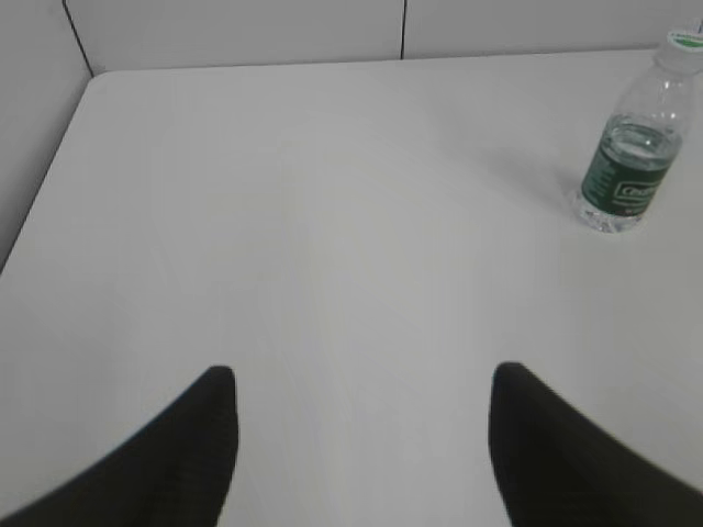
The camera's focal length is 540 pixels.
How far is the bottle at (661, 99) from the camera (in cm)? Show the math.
Real size ≈ 17.2 cm
Endpoints: (597, 229), (696, 30)
Apparent size = sqrt((696 - 597)^2 + (229 - 30)^2) = 222 px
Depth = focal length * real size / apparent size = 540 * 17.2 / 222 = 41.8 cm
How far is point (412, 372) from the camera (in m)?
0.397
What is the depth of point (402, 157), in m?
0.569
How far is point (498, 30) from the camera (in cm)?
67.9
